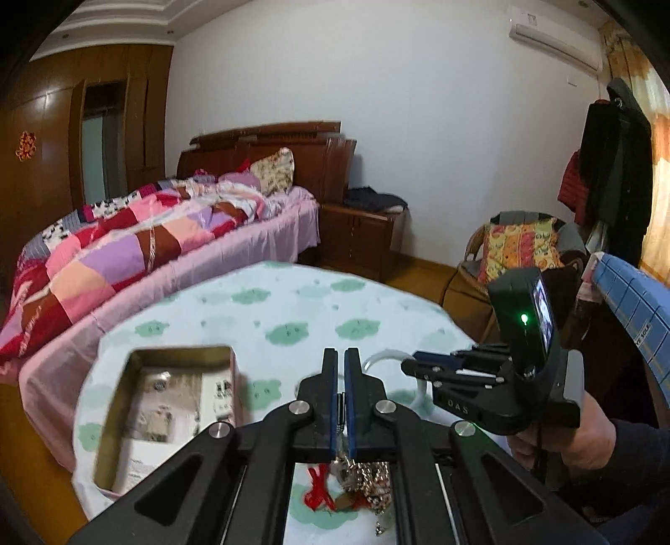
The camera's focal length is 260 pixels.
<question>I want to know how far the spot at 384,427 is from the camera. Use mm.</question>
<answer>75 millimeters</answer>
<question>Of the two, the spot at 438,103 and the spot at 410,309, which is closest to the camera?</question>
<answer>the spot at 410,309</answer>
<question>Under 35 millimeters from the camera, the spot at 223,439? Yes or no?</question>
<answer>no</answer>
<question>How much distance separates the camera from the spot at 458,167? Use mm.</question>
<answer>1546 millimeters</answer>
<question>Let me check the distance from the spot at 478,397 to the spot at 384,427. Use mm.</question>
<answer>119 millimeters</answer>
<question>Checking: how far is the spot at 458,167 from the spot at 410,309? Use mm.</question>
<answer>1602 millimeters</answer>
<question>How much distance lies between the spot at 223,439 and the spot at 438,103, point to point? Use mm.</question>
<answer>2036 millimeters</answer>
